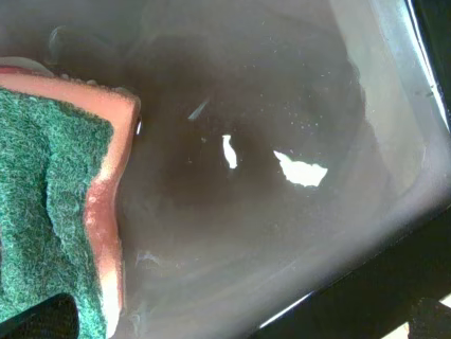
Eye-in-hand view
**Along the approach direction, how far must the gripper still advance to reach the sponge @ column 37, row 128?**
2.2 centimeters.

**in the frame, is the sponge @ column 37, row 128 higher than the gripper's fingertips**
Yes.

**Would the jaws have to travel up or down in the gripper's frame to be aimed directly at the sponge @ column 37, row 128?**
Up.

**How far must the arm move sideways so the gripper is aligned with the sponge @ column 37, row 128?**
Left: 5.7 centimeters.

